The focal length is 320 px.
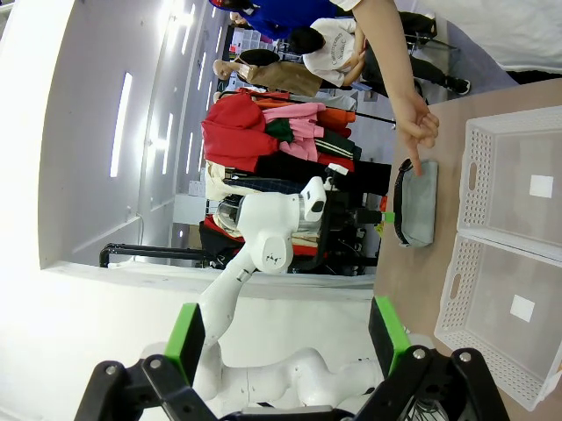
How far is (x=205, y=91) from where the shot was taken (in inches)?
230.19

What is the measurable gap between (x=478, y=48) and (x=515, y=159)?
5.122 ft

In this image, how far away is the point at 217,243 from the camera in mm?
2003

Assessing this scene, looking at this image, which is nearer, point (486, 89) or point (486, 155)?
point (486, 155)

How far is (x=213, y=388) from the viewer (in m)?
0.74

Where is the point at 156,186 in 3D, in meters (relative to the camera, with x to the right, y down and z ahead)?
(-1.848, -0.442, 4.462)

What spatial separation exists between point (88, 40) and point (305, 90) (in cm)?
201.4

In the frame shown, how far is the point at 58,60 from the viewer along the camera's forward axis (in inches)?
58.01

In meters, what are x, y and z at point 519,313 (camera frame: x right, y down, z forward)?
(0.409, 0.168, 0.424)

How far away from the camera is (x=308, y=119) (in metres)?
1.80

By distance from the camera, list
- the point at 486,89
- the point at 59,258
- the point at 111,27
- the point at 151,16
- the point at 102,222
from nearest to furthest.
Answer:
the point at 486,89 < the point at 59,258 < the point at 111,27 < the point at 102,222 < the point at 151,16

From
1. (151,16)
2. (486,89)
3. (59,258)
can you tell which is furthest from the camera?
(151,16)

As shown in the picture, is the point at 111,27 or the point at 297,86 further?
the point at 297,86

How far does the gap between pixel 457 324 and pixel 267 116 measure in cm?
151.9

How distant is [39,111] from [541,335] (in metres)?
2.35

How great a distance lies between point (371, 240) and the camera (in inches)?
115.01

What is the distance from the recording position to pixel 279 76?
284.2 centimetres

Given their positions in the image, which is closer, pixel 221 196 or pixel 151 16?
pixel 221 196

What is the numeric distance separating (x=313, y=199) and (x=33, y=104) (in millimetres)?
1900

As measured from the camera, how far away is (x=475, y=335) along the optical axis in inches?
20.56

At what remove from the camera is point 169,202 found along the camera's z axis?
539.7cm

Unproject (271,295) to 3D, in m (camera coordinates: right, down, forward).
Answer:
(-0.063, 0.490, 1.945)

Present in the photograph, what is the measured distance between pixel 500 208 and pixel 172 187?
5.41 metres
